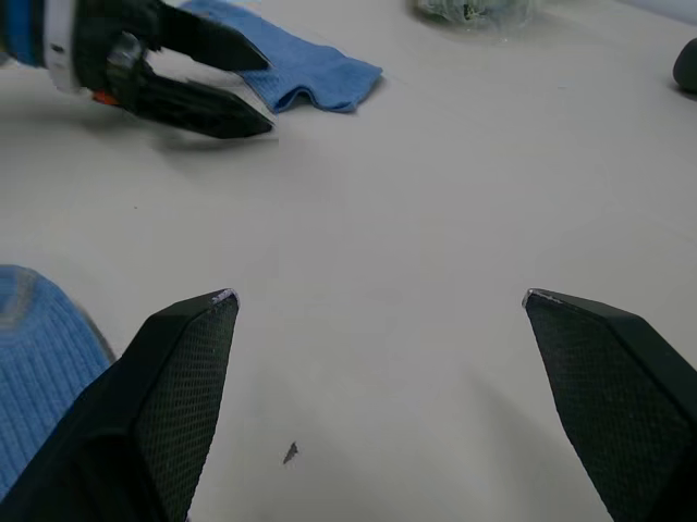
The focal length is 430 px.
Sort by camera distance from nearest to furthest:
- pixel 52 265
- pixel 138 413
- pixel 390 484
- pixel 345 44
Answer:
1. pixel 138 413
2. pixel 390 484
3. pixel 52 265
4. pixel 345 44

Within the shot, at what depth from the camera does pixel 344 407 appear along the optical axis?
0.489 feet

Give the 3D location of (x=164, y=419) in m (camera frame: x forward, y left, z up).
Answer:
(0.063, 0.027, -0.024)

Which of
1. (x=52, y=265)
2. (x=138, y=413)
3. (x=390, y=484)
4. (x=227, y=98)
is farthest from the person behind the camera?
(x=227, y=98)

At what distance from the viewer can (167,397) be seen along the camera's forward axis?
64 mm

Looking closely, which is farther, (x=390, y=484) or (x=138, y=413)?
(x=390, y=484)

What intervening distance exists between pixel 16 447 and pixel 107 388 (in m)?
0.103

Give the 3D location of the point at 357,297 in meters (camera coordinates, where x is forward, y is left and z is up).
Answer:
(0.185, -0.005, -0.017)

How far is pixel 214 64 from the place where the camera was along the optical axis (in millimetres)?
294

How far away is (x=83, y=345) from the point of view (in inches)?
6.04

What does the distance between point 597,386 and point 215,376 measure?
0.239 ft

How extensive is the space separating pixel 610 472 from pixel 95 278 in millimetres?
189

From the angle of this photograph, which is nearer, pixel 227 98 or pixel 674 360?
pixel 674 360

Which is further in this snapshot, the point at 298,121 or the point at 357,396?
the point at 298,121

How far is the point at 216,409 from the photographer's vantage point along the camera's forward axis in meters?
0.088

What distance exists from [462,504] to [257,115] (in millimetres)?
226

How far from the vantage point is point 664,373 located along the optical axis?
0.062 metres

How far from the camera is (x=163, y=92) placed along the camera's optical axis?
238 mm

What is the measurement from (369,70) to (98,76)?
198 mm

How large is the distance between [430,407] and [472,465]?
0.078ft

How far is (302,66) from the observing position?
341mm

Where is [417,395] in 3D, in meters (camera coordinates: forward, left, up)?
(0.153, -0.026, -0.049)

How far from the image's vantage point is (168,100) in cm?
23.9
